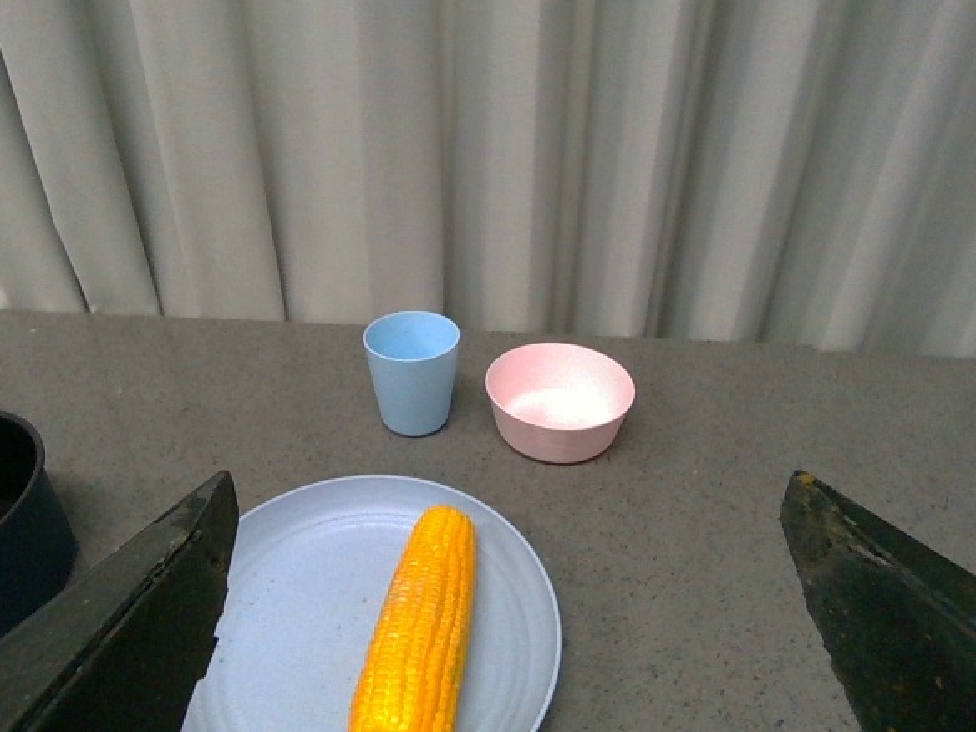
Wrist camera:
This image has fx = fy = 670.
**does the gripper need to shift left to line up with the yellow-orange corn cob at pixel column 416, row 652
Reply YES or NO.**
YES.

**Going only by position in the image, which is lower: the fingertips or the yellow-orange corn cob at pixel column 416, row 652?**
In the image, the yellow-orange corn cob at pixel column 416, row 652 appears lower than the fingertips.

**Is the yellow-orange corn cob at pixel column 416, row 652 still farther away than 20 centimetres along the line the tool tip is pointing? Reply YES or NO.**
NO.

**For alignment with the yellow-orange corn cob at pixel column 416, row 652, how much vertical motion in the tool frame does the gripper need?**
From the hand camera's perspective, the yellow-orange corn cob at pixel column 416, row 652 is offset from the gripper centerline by 22.5 centimetres down.

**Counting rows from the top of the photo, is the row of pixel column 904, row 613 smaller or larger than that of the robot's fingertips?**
The row number is larger for pixel column 904, row 613.

